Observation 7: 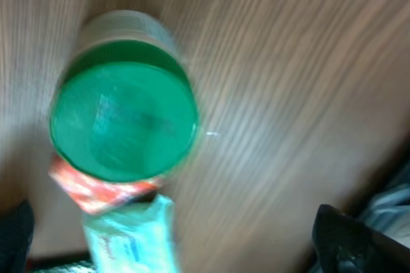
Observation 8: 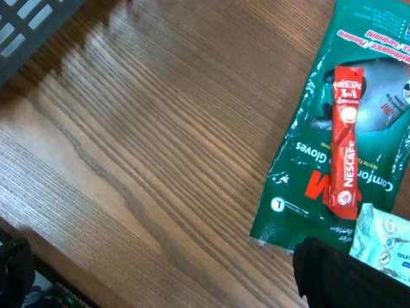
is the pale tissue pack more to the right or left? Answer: Right.
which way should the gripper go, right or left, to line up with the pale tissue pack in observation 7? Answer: Left.
